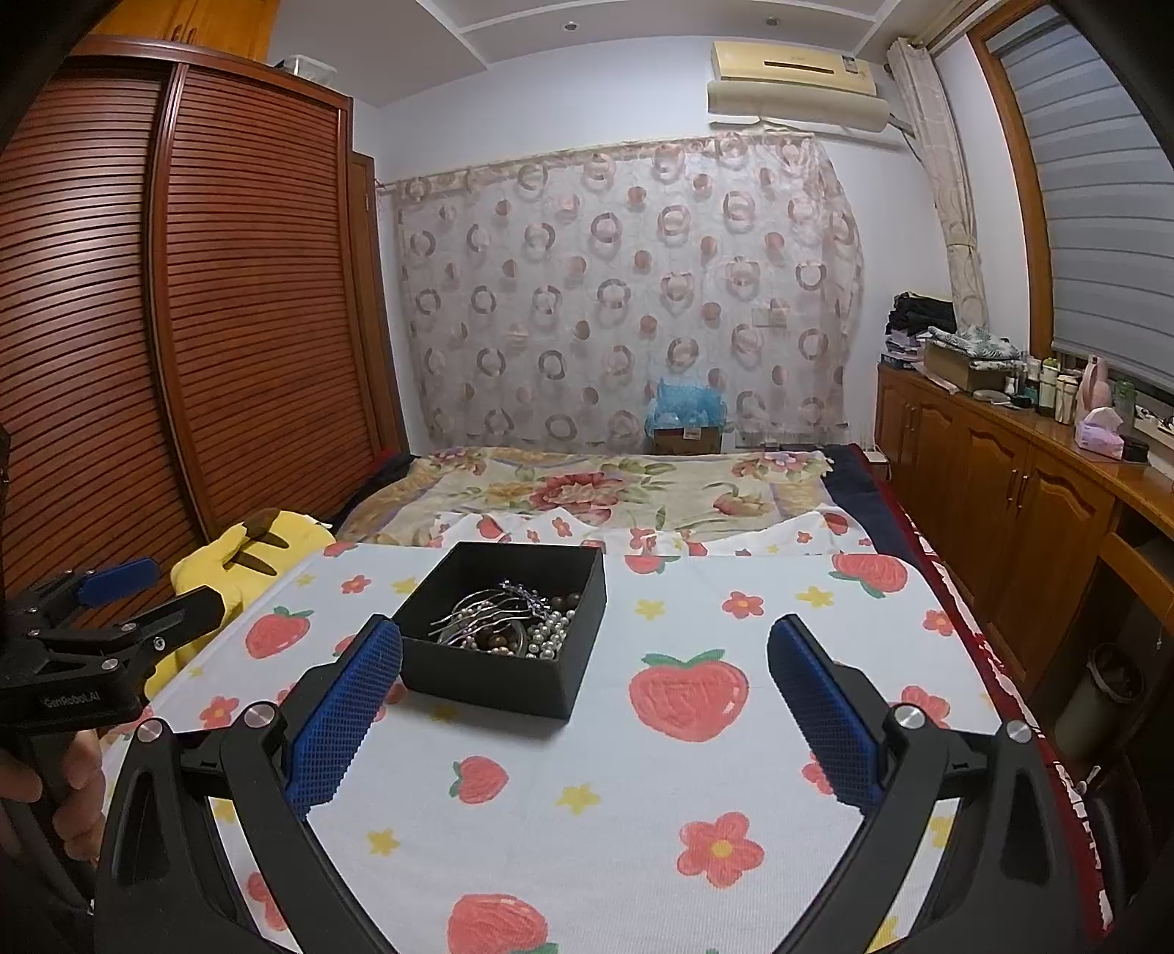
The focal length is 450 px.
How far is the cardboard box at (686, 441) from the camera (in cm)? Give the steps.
Physical size: about 30.9 cm
Edge pixels: (653, 443), (721, 440)
Size in the image = sqrt((721 - 653)^2 + (443 - 440)^2) = 68 px
Depth = focal length * physical size / size in the image = 450 * 30.9 / 68 = 204.5 cm
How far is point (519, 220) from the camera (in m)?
1.893
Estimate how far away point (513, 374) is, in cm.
222.3
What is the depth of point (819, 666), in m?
0.080
